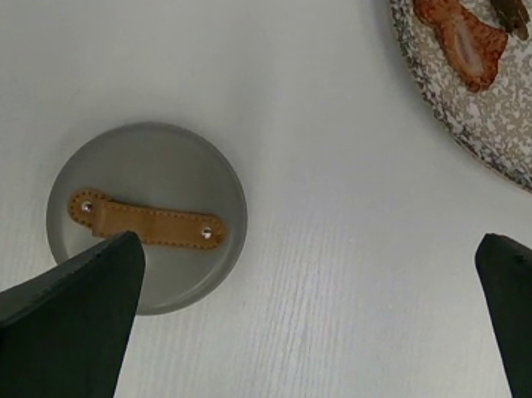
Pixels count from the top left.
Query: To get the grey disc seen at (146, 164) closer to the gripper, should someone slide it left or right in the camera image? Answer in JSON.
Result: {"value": "right"}
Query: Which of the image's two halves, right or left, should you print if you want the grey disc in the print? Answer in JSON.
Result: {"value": "left"}
